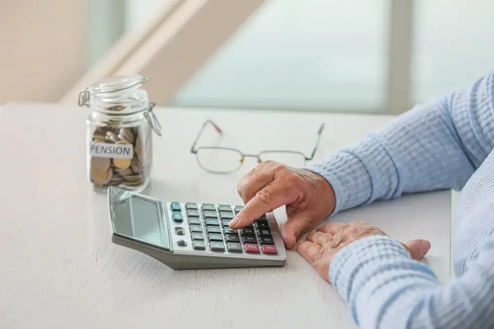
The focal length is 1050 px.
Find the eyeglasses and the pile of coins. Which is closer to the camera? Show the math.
Eyeglasses: at (237, 157), depth ≈ 121.1 cm
Pile of coins: at (118, 165), depth ≈ 108.8 cm
Depths: 108.8 < 121.1
Closer to the camera: pile of coins
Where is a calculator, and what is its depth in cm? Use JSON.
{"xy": [192, 232], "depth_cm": 95.6}
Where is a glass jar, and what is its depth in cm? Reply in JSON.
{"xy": [119, 133], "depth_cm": 107.8}
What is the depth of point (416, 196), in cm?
110.2
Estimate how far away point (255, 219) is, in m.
0.993
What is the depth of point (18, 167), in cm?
116.8
